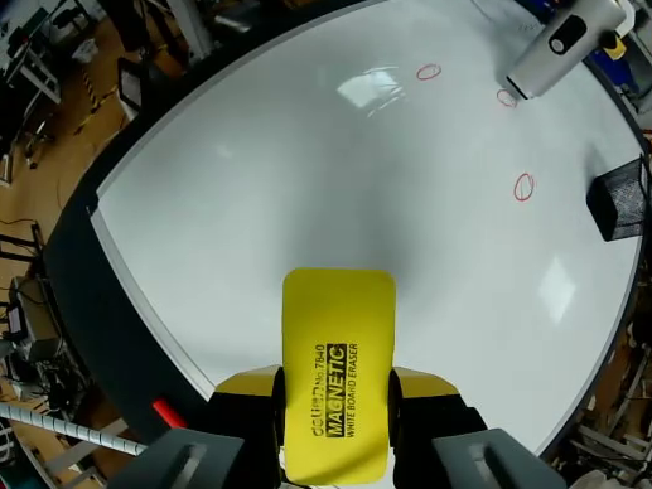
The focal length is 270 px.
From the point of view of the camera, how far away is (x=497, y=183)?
21.3 cm

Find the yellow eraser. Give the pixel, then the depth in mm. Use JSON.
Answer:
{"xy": [337, 369], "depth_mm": 92}

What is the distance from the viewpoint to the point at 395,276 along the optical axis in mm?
201

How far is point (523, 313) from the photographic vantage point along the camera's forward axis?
0.639 feet

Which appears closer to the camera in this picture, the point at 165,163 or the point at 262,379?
the point at 262,379

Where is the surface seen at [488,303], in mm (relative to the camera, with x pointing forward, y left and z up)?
(197, -142, -50)

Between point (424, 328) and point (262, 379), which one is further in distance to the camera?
point (424, 328)

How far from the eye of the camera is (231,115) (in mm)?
223

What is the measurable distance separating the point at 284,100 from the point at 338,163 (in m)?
0.087

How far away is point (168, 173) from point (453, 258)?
26.8 centimetres

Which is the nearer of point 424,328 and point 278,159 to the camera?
point 424,328

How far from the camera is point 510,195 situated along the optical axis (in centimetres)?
21.2

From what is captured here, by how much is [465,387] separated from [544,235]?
17.2cm

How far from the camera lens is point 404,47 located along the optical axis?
0.239 meters

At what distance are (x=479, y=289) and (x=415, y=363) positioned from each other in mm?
84

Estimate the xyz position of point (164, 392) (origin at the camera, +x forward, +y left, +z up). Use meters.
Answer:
(0.187, 0.154, -0.136)

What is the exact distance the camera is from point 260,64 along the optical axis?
0.234 metres

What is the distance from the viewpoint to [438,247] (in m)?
0.204
